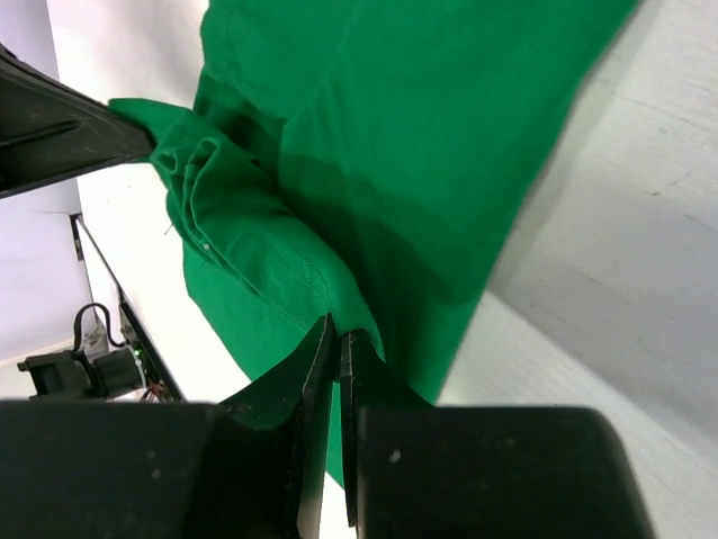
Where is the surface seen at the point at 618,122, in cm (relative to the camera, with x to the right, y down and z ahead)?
(6.8, -3.9, 11.5)

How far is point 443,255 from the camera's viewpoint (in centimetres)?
16.0

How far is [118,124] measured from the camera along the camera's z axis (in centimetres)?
22.8

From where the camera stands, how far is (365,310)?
142 mm

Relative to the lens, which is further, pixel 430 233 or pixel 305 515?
pixel 430 233

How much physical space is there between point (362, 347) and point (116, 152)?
19.4 centimetres

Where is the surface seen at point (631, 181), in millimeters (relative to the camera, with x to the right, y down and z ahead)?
(73, -23, 117)

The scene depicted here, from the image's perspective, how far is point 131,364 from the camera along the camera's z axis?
59.1 centimetres

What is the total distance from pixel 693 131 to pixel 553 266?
51 mm

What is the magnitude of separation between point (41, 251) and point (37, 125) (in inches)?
26.21

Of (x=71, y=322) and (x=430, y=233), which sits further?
(x=71, y=322)

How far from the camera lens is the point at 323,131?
18.3 centimetres

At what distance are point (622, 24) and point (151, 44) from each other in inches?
13.15

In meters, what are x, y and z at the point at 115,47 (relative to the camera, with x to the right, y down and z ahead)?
(-0.219, -0.199, 0.394)

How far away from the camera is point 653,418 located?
0.420ft

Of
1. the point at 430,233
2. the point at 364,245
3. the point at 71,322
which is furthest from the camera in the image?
the point at 71,322

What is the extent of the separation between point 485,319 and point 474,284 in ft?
0.053

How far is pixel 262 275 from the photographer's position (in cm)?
17.1

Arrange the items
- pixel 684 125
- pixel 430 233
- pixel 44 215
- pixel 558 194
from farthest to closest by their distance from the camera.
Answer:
pixel 44 215
pixel 430 233
pixel 558 194
pixel 684 125

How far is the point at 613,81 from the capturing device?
0.374 ft

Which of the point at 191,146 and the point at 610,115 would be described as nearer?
the point at 610,115

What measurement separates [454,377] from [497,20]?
5.14 inches

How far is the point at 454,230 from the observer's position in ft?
0.503
